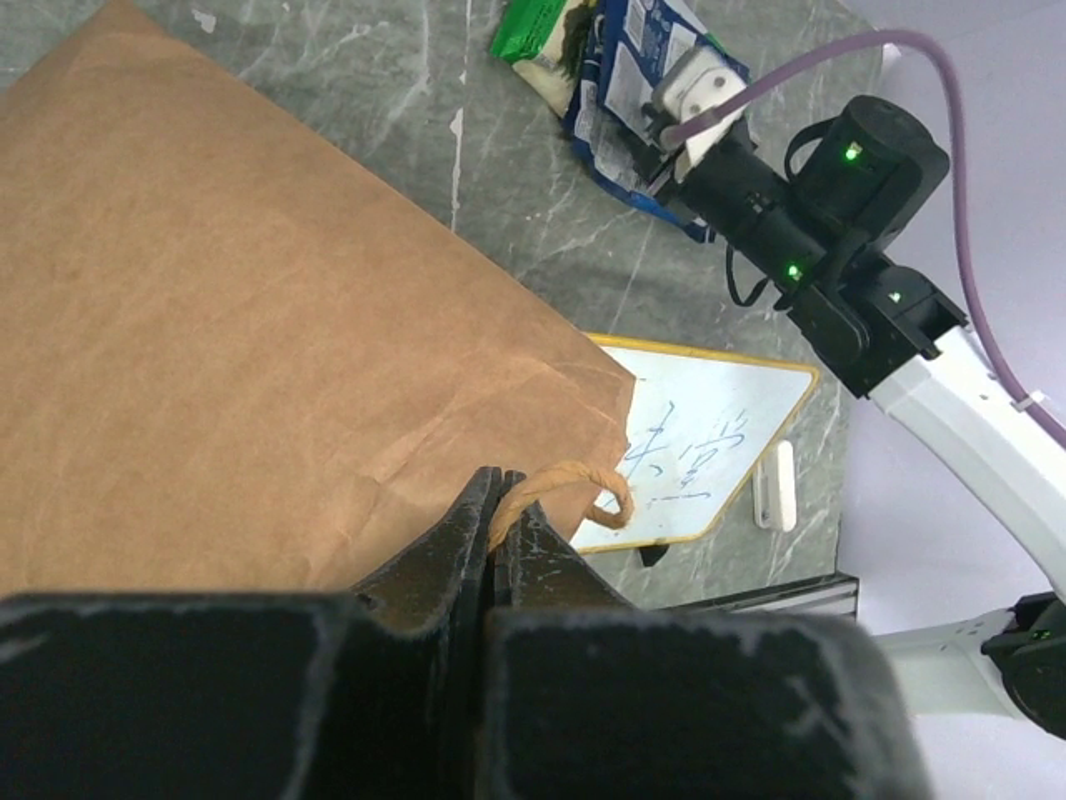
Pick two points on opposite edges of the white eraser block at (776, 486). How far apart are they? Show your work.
Actual size ≈ 4.4 cm
Edges: (753, 486), (795, 486)
Apparent size = 795 - 753 = 42 px
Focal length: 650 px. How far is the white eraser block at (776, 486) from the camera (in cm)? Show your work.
Distance = focal length · actual size / apparent size = 650 · 4.4 / 42 = 68.1 cm
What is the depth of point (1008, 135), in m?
0.759
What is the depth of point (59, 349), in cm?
17.4
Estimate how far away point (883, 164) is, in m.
0.380
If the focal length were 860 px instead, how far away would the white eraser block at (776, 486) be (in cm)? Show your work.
Distance = focal length · actual size / apparent size = 860 · 4.4 / 42 = 90.1 cm
